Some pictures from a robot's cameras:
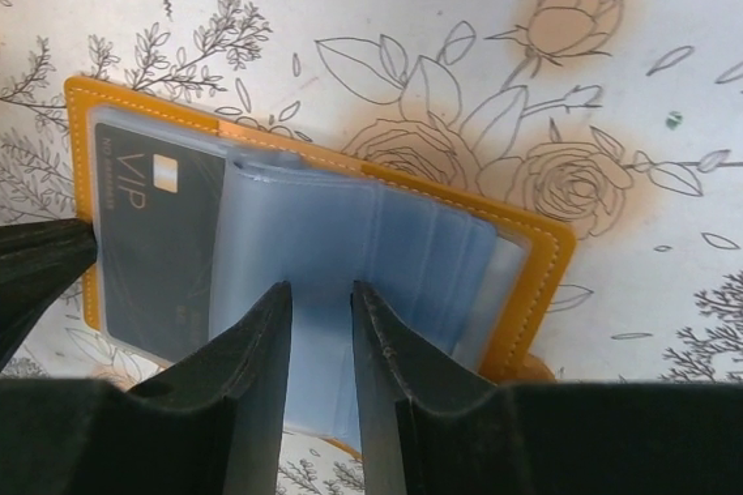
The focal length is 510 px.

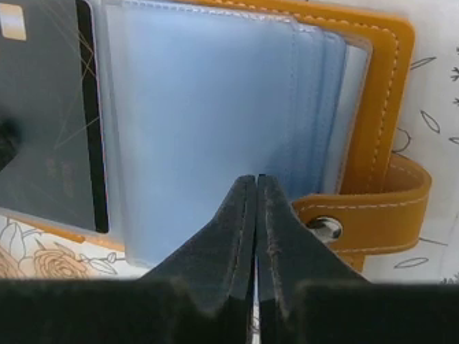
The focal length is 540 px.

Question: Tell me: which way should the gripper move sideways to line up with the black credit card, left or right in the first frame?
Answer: left

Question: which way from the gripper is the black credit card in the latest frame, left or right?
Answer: left

